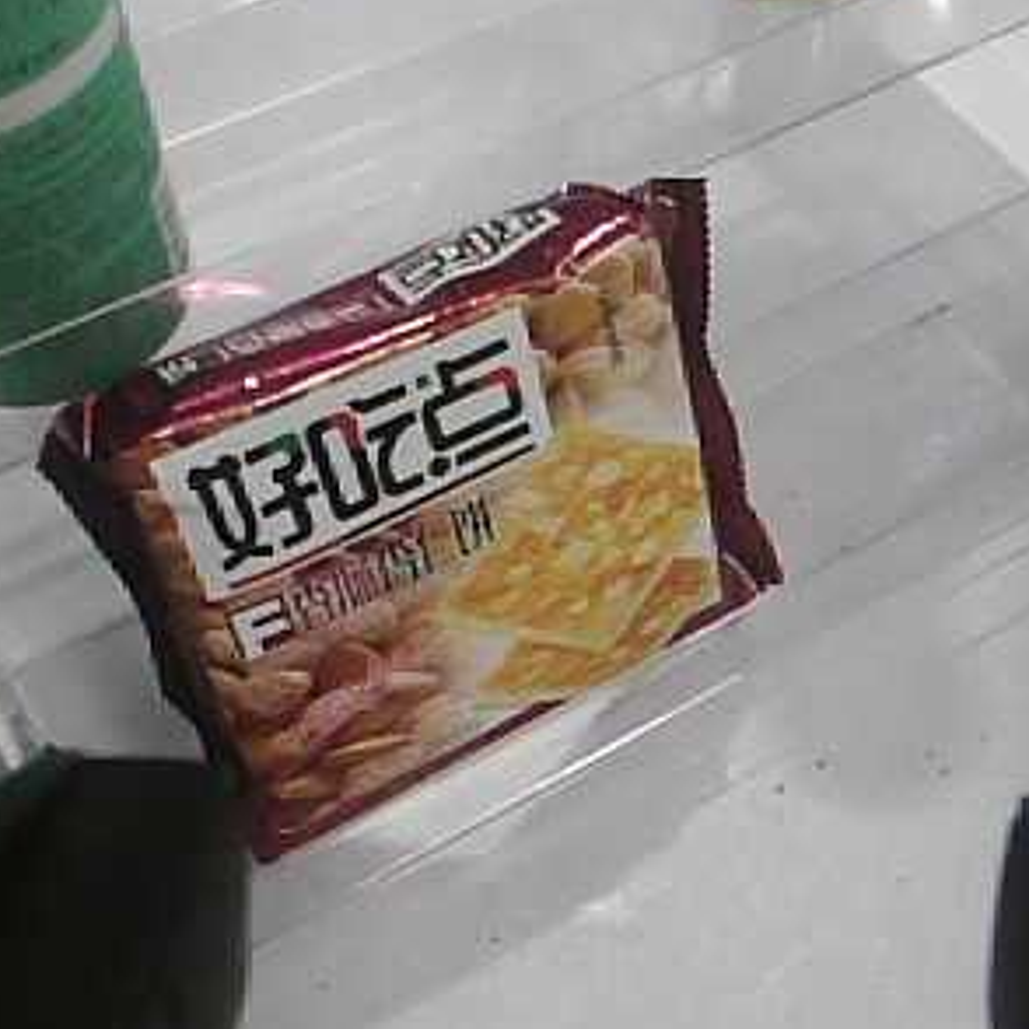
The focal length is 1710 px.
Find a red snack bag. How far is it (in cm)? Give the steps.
Location: (414, 505)
Endpoints: (156, 640), (705, 352)
Size in the image = sqrt((705 - 156)^2 + (640 - 352)^2) = 620 px
Physical size ≈ 13.2 cm
Depth = focal length * physical size / size in the image = 1710 * 13.2 / 620 = 36.4 cm
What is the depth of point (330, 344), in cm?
33.8
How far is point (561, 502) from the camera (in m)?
0.374
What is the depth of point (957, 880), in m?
0.405
